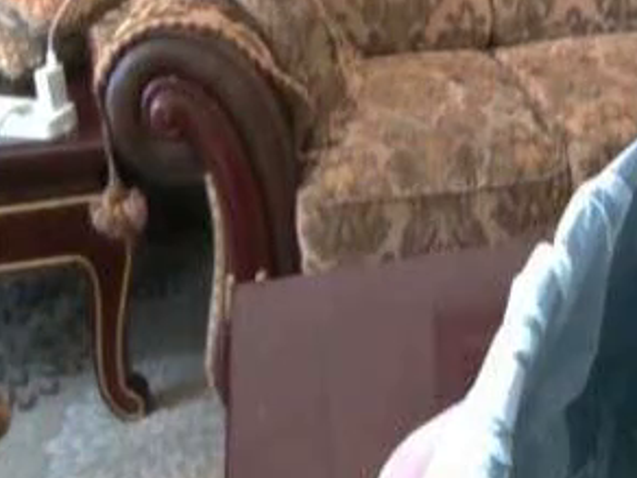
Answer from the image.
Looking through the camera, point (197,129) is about 47.9 in away.
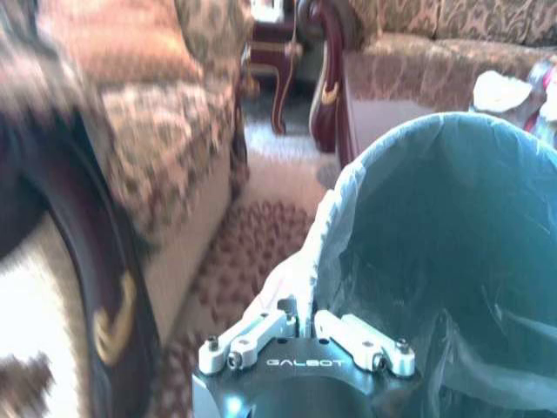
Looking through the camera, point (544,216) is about 7.7 in away.
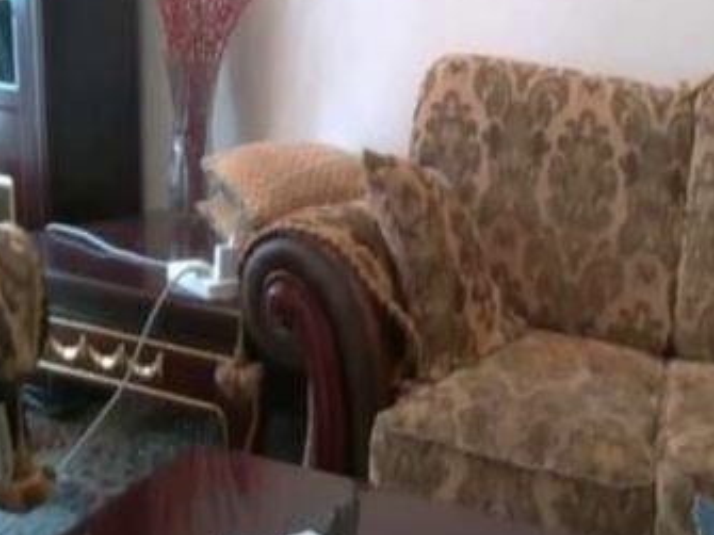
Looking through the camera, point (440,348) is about 52.4 in away.
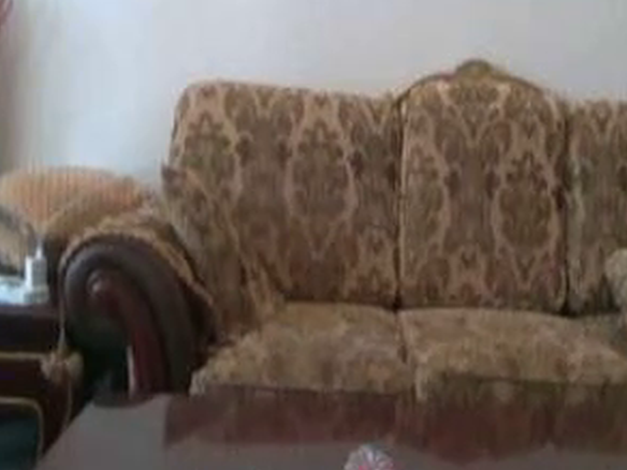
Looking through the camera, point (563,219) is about 80.2 in away.
